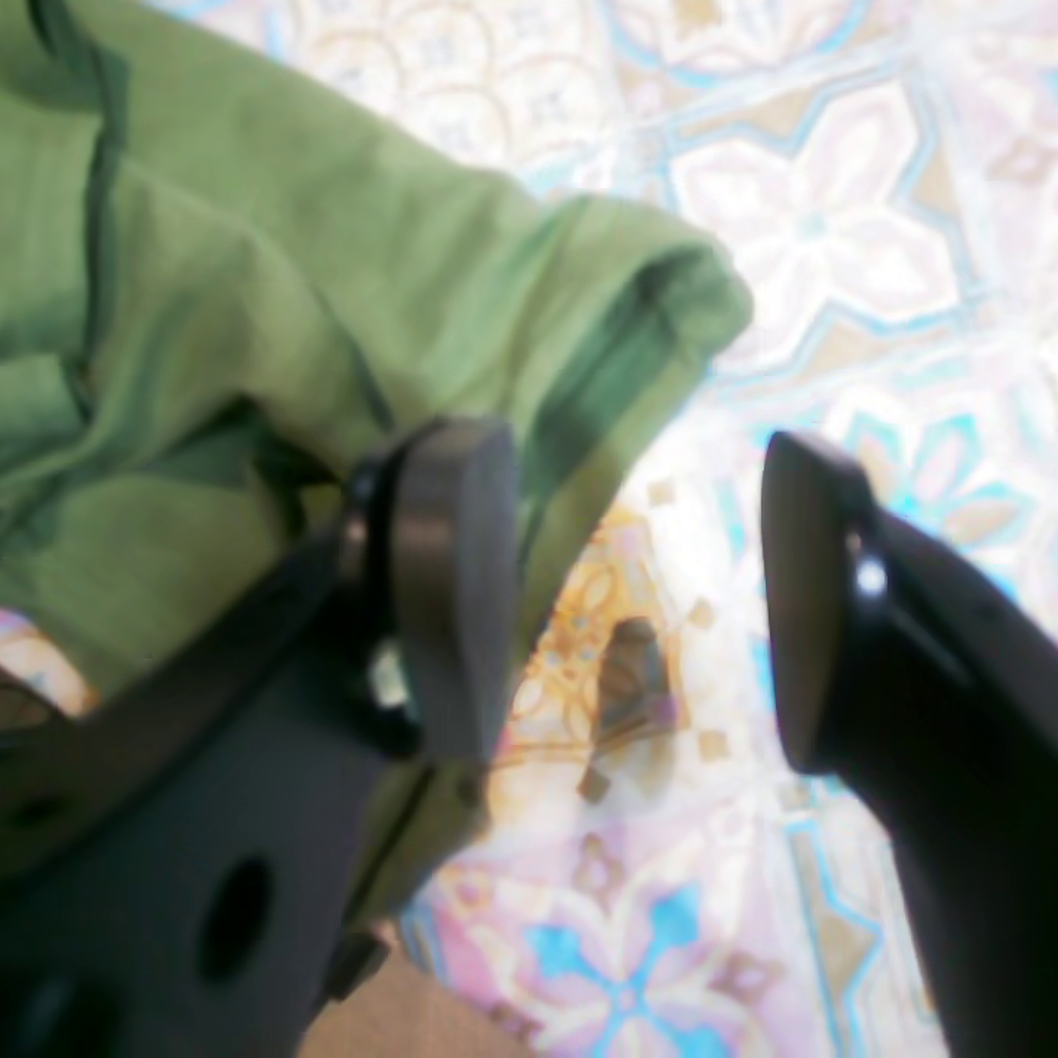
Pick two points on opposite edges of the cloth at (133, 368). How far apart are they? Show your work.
True size ≈ 16.7 cm
Edge pixels: (33, 619), (258, 57)
Size in the image = √((258 − 33)² + (619 − 57)²) = 605 px
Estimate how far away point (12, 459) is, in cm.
19.8
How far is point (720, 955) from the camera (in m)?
0.199
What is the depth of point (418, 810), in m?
0.206
